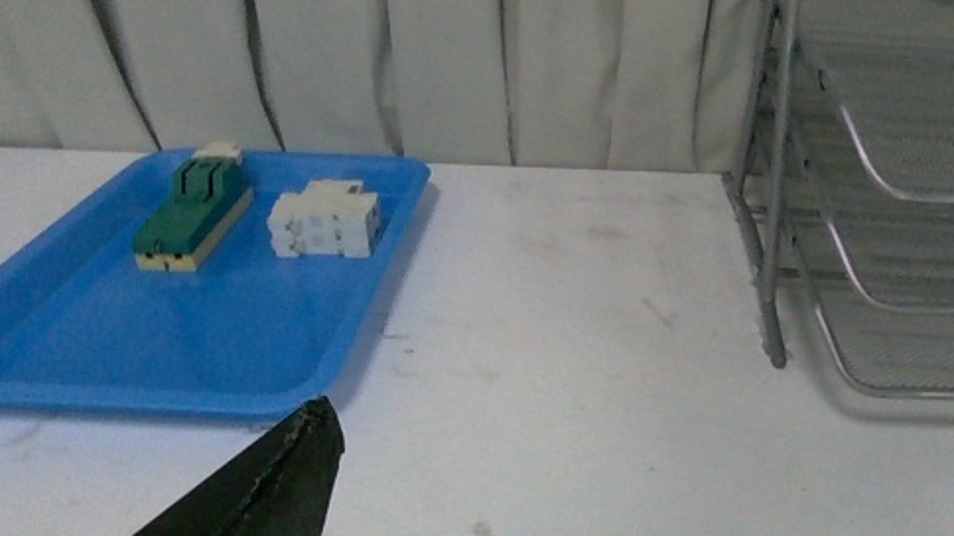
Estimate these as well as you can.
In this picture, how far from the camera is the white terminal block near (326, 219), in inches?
23.7 in
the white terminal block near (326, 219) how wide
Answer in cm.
8.6 cm
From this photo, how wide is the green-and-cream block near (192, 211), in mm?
57 mm
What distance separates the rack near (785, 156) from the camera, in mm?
519 mm
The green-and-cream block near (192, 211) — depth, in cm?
61.4 cm
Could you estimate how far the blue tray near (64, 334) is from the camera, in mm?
526 mm
